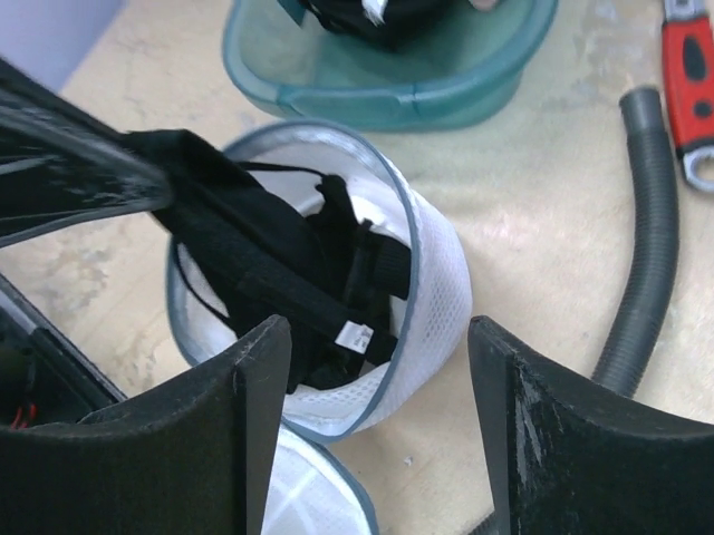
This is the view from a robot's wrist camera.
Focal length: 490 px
| sensor-to-spot at pixel (378,507) distance (mm) | 309 |
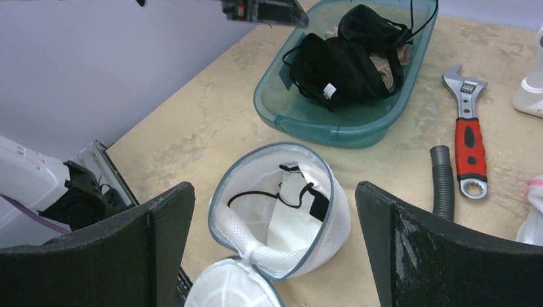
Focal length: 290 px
| sensor-to-spot at pixel (466,18) distance (mm) | 560 |
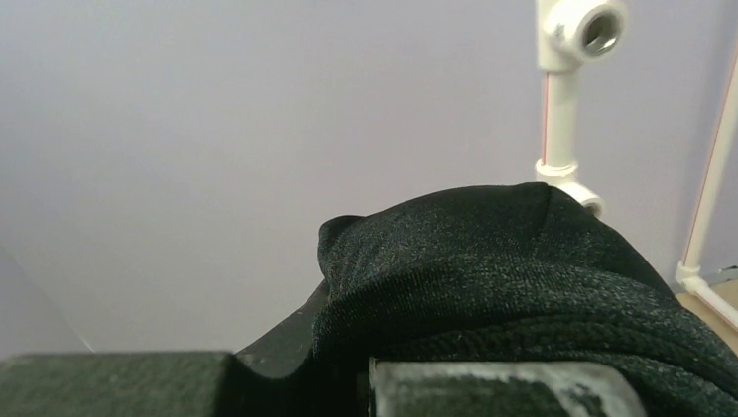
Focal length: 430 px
| sensor-to-spot at pixel (216,103) distance (mm) | 528 |
